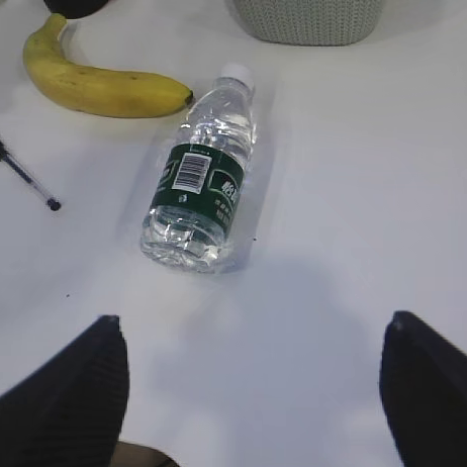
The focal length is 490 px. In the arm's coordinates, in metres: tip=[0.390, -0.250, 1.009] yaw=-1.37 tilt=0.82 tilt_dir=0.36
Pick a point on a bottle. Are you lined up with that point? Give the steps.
Bottle: pixel (201, 177)
Where the gripper would land, going straight down: (302, 386)
Offset right in the picture ~ -0.063 m
Offset up in the picture ~ 0.141 m
Picture right, in the arm's axes = (cos(yaw), sin(yaw)) = (cos(-1.37), sin(-1.37)) = (0.199, -0.980)
Picture up, in the arm's axes = (-sin(yaw), cos(yaw)) = (0.980, 0.199)
Move = offset right * picture right + offset up * picture up = -0.063 * (0.199, -0.980) + 0.141 * (0.980, 0.199) = (0.126, 0.090) m
New position = tip + move = (0.390, -0.250) + (0.126, 0.090) = (0.516, -0.160) m
Distance to move = sqrt(0.126**2 + 0.090**2) = 0.155 m
Lined up (within 0.02 m)? 0.155 >= 0.02, so no
